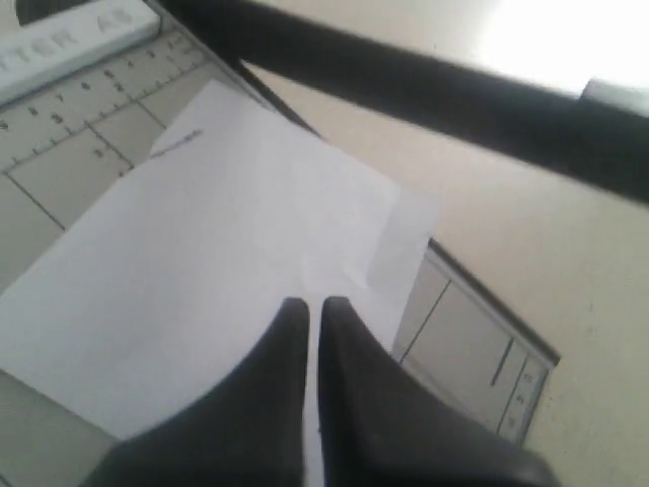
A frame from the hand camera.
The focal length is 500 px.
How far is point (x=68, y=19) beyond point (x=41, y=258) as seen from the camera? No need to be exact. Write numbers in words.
Three centimetres
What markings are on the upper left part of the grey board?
Ruler-like numbers, ticks and lines
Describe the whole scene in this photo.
A white sheet of paper lies on a grey board marked with numbers and lines, which looks like a paper cutter. A long dark bar runs across the upper right, over a pale surface. Two dark gripper fingers reach in from the bottom of the view.
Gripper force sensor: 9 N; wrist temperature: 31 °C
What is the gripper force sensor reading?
The gripper force sensor reads 9 N.
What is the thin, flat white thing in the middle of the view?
A sheet of paper
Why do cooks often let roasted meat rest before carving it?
Resting helps the meat hold on to more of its juices when it is cut.
